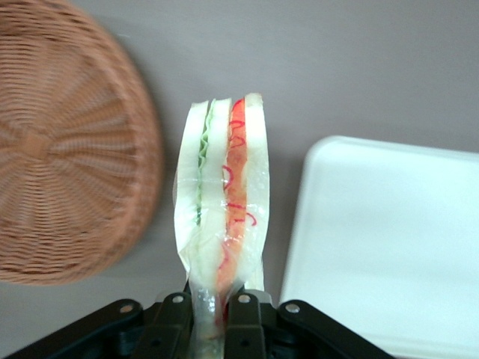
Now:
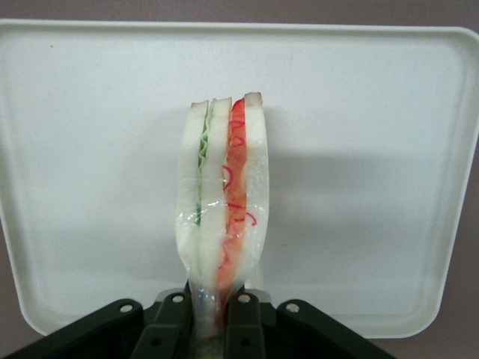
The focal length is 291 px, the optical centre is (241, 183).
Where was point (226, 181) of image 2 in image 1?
moved
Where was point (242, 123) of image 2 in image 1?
moved
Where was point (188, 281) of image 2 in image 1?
on the gripper
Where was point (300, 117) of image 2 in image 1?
out of view
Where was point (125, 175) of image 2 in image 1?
[377, 236]
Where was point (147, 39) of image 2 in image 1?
[422, 152]
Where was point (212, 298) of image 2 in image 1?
moved
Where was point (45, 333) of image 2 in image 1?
hidden
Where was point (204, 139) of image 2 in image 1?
moved
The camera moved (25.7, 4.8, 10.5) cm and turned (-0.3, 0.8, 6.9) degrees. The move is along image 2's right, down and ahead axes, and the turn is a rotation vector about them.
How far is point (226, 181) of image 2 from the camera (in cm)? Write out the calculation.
Match in image 1: it moved, so can't triangulate
Depth by eye ~ 14.5 cm
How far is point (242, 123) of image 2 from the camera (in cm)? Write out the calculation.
Match in image 1: it moved, so can't triangulate
Depth by eye ~ 16.5 cm
